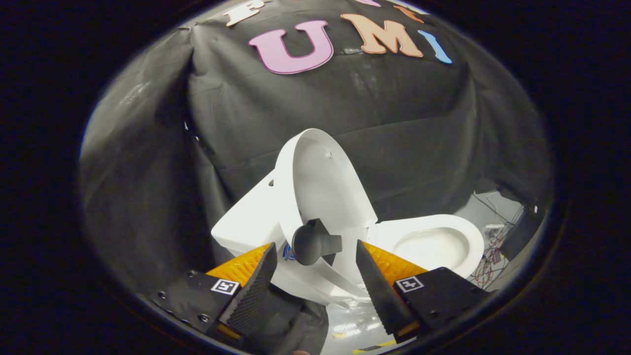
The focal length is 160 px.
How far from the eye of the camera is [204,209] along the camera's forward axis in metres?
0.430

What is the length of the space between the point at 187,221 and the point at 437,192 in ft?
3.808

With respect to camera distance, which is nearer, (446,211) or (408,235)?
(408,235)

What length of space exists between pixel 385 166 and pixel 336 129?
290 mm

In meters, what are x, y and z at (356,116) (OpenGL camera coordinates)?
(0.145, 0.304, -0.569)

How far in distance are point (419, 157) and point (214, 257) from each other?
0.962m

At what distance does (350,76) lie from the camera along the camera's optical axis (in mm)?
481

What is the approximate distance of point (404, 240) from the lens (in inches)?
17.79

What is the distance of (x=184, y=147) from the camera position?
15.82 inches

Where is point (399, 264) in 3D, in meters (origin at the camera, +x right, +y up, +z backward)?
(0.059, -0.068, -0.094)

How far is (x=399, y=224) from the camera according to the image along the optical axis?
19.26 inches

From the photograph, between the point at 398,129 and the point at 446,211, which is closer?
the point at 398,129

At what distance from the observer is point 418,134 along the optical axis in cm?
61.9

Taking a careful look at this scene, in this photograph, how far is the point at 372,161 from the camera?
664mm

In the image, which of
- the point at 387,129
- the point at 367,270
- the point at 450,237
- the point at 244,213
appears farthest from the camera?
the point at 387,129

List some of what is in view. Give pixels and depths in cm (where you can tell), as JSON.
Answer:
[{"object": "toilet lid", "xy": [328, 185]}, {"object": "bowl", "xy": [434, 244], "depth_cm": 42.4}, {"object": "pale floor", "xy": [485, 206]}, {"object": "dark box", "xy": [522, 231]}]

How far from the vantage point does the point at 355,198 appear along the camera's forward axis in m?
0.486

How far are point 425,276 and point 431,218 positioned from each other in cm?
51.6
